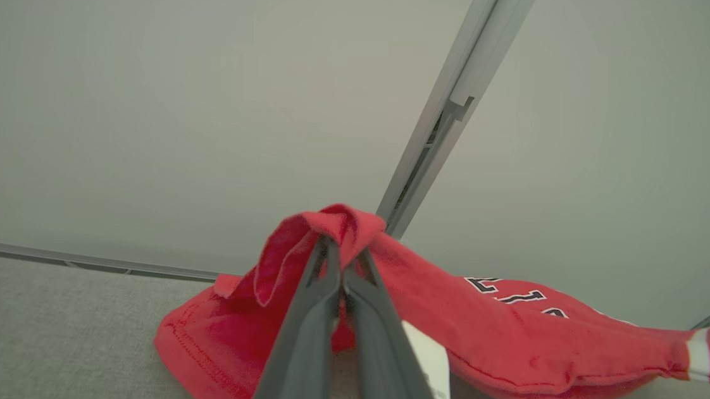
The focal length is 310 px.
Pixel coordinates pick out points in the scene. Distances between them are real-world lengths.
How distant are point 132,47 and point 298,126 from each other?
0.186m

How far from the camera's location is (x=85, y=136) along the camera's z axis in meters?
0.353

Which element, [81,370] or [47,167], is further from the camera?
[47,167]

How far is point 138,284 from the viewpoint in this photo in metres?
0.192

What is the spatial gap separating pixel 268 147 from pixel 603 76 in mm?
457

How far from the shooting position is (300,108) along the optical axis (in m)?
0.370

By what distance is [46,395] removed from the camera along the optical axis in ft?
0.405

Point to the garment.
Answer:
(511,343)

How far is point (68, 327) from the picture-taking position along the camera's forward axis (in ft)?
0.500

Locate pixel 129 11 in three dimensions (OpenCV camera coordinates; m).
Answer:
(-0.218, -0.182, 0.292)

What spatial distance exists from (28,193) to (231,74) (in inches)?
12.88

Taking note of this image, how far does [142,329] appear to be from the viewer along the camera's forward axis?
0.167 m

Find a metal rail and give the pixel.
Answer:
(442, 115)

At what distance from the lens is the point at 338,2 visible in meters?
0.313

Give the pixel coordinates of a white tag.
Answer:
[432, 367]

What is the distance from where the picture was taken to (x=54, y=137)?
0.349 m

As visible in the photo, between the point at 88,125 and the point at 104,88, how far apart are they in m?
0.054

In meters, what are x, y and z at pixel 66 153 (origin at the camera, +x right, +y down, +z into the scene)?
(-0.353, -0.058, 0.361)

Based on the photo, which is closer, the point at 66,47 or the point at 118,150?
the point at 66,47

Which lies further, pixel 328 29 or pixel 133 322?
pixel 328 29
